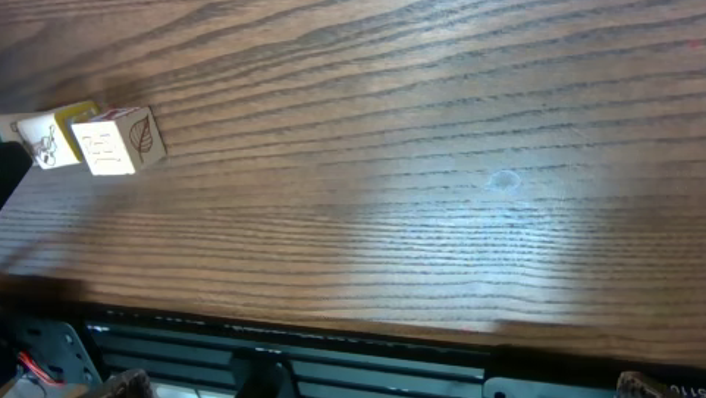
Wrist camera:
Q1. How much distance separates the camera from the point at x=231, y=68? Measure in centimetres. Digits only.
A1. 25.4

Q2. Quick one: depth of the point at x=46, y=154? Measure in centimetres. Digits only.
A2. 28.4

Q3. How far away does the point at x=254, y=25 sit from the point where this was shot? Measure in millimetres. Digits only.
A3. 240

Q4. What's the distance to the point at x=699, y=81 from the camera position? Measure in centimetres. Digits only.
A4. 18.7

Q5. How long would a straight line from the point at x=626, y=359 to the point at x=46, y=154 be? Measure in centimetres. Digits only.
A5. 34.7

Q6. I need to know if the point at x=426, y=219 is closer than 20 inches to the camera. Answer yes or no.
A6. yes

